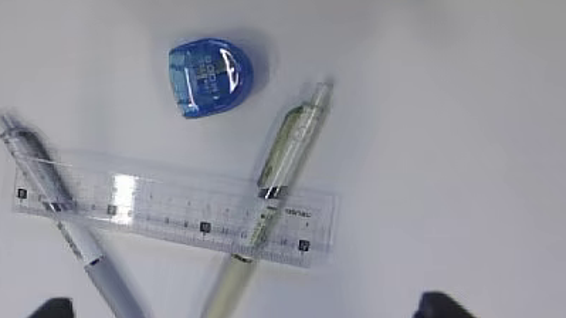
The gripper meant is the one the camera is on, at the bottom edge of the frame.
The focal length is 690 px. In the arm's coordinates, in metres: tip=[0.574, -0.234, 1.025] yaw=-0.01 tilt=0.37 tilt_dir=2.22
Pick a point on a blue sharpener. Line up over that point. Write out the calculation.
Blue sharpener: pixel (212, 75)
Where the gripper would land: (337, 156)
Offset right in the image ≈ -0.060 m
Offset up in the image ≈ 0.039 m
Image right, in the arm's axes = (cos(yaw), sin(yaw)) = (cos(-0.01), sin(-0.01)) = (1.000, -0.010)
Image up, in the arm's axes = (-sin(yaw), cos(yaw)) = (0.010, 1.000)
Move = offset right * image right + offset up * image up = -0.060 * (1.000, -0.010) + 0.039 * (0.010, 1.000) = (-0.060, 0.040) m
Goal = tip + move = (0.574, -0.234) + (-0.060, 0.040) = (0.514, -0.194) m
Length of the move = sqrt((-0.060)^2 + 0.040^2) = 0.072 m
Lined up before moving (within 0.02 m)? 0.072 >= 0.02, so no
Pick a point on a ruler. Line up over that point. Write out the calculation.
Ruler: pixel (134, 196)
Where the gripper would land: (337, 156)
Offset right in the image ≈ -0.106 m
Offset up in the image ≈ -0.023 m
Image right, in the arm's axes = (cos(yaw), sin(yaw)) = (cos(-0.01), sin(-0.01)) = (1.000, -0.010)
Image up, in the arm's axes = (-sin(yaw), cos(yaw)) = (0.010, 1.000)
Move = offset right * image right + offset up * image up = -0.106 * (1.000, -0.010) + (-0.023) * (0.010, 1.000) = (-0.106, -0.022) m
Goal = tip + move = (0.574, -0.234) + (-0.106, -0.022) = (0.468, -0.256) m
Length of the move = sqrt((-0.106)^2 + (-0.022)^2) = 0.108 m
Lined up before moving (within 0.02 m)? 0.108 >= 0.02, so no
